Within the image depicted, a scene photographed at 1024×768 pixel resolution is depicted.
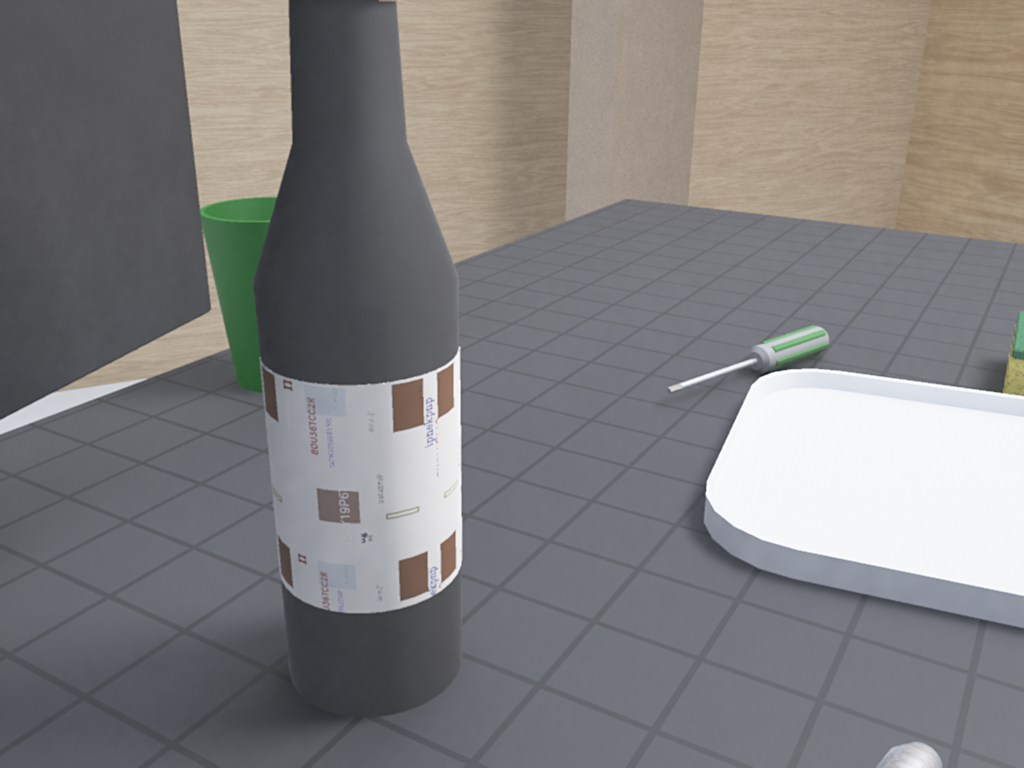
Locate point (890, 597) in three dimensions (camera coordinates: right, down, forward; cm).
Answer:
(14.7, 8.3, 36.7)

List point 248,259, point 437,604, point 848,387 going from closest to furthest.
point 437,604 → point 248,259 → point 848,387

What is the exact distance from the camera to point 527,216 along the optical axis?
3086mm

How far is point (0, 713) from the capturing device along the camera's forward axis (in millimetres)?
304

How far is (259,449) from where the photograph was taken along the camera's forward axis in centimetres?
48.6

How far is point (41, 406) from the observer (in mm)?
2492

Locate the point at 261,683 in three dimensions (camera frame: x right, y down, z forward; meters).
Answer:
(-0.084, 0.101, 0.318)

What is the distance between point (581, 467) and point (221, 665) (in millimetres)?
205

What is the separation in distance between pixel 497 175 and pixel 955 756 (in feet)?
9.22

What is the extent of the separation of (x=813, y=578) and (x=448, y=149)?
2644 millimetres

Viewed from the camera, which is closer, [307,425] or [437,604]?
[307,425]

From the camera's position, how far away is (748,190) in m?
3.48

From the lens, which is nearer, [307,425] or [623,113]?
[307,425]

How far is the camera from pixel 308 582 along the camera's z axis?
290 mm

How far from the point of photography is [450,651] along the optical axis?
0.31 m

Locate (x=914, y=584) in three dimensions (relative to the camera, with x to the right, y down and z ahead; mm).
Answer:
(154, 77, 362)

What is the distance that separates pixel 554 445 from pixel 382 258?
0.26m

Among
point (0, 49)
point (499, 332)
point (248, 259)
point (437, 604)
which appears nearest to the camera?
point (0, 49)

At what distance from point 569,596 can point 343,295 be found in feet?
0.56

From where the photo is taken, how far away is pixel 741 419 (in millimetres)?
494

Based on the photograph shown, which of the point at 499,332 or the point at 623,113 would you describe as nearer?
the point at 499,332

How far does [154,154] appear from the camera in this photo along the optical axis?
0.33 meters

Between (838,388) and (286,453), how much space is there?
1.268 ft
